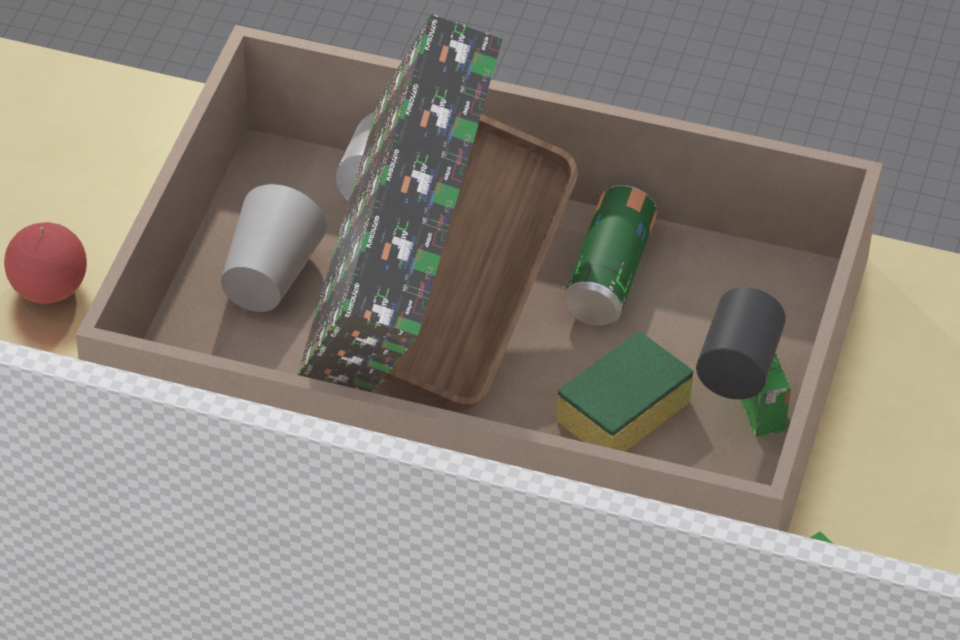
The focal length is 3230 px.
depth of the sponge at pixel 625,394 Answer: approx. 2.74m
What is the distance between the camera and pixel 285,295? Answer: approx. 2.87m
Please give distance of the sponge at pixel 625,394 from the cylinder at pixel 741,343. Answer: approx. 0.12m
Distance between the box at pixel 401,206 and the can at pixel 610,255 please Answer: approx. 0.33m
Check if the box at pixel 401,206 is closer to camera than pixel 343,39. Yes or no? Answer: yes
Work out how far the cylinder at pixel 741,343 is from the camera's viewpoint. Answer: approx. 2.68m
